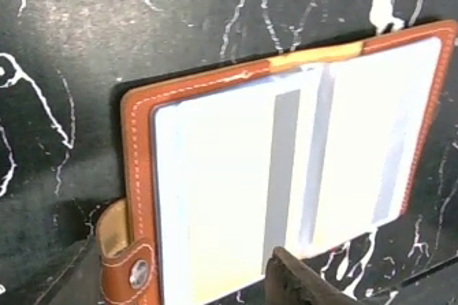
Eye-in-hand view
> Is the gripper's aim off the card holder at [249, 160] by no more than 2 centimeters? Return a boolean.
false
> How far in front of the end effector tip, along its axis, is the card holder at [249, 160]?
0.053 meters
